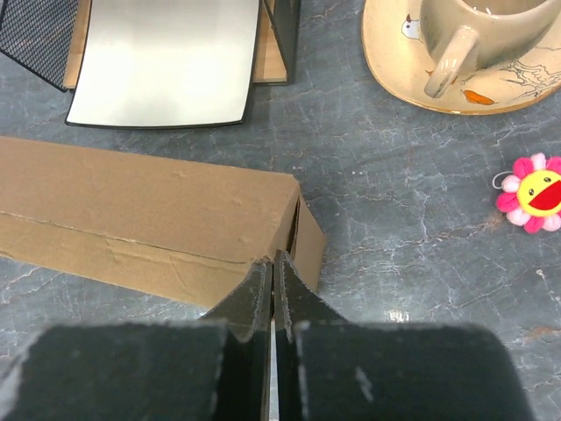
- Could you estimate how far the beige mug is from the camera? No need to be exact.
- I'd say 0.25 meters.
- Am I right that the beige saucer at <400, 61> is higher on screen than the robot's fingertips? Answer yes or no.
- Yes.
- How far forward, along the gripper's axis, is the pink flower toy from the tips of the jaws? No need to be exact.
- 0.11 meters in the pointing direction.
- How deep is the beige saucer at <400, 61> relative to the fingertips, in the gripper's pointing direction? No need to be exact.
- Approximately 0.25 meters.
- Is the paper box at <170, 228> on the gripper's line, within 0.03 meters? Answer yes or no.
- no
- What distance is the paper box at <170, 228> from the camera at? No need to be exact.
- Estimated at 0.17 meters.
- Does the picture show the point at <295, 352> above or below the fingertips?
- The point at <295, 352> appears below the fingertips in the picture.
